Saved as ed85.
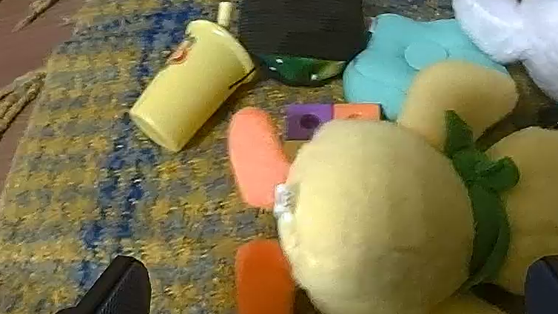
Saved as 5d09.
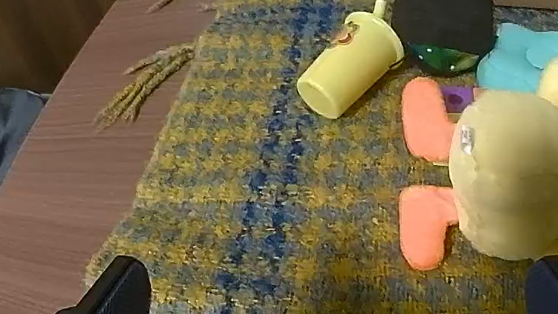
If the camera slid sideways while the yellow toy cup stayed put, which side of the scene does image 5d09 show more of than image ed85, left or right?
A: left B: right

A

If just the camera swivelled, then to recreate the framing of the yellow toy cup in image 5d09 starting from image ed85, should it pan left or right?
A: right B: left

B

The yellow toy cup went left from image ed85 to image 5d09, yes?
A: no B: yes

A

